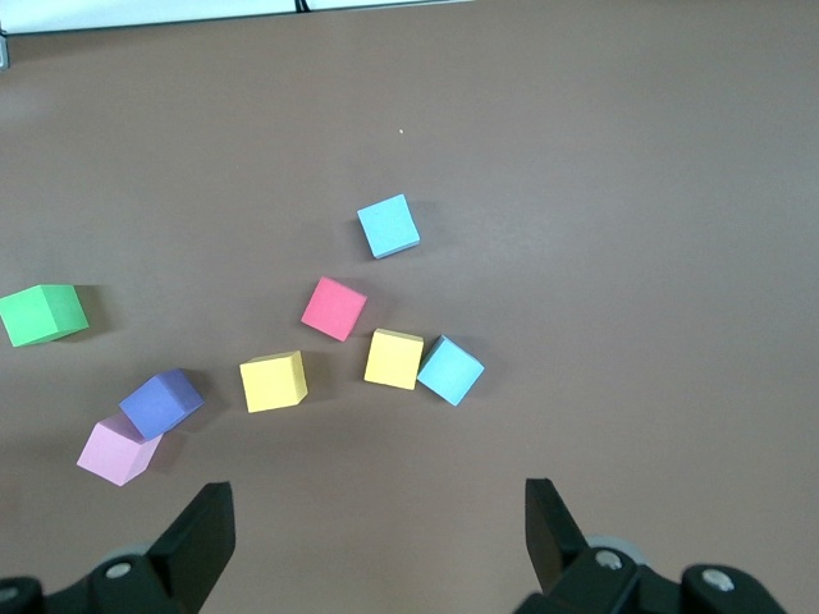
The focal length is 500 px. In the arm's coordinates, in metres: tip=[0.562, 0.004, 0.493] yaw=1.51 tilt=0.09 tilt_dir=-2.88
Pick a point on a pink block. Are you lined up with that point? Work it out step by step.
Pink block: at (334, 307)
Spot straight below the gripper: (410, 345)
Gap right in the image ≈ -0.092 m
Gap up in the image ≈ 0.046 m
Image right, in the arm's axes = (cos(yaw), sin(yaw)) = (cos(1.51), sin(1.51)) = (0.061, 0.998)
Image up, in the arm's axes = (-sin(yaw), cos(yaw)) = (-0.998, 0.061)
Move = gap right * image right + gap up * image up = -0.092 * (0.061, 0.998) + 0.046 * (-0.998, 0.061) = (-0.052, -0.089) m
Target = tip + move = (0.562, 0.004) + (-0.052, -0.089) = (0.510, -0.085) m
Length of the move = sqrt((-0.052)^2 + (-0.089)^2) = 0.103 m
Lined up (within 0.02 m)? 0.103 >= 0.02, so no
